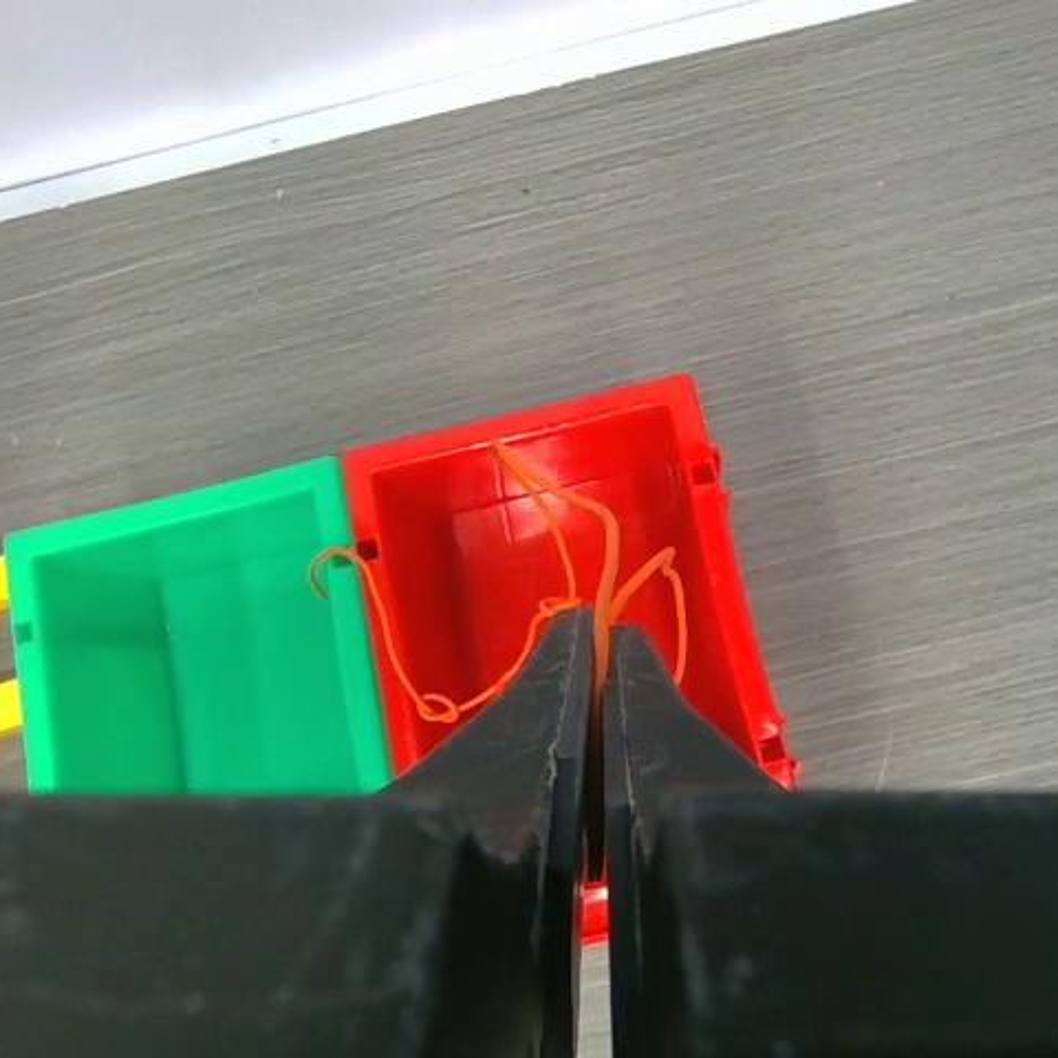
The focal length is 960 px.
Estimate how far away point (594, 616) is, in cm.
15.0
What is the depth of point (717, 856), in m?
0.034
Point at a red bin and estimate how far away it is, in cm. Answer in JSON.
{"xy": [737, 585], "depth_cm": 30.0}
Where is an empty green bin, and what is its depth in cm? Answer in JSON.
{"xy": [115, 662], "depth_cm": 35.2}
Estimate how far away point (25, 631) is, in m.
0.316
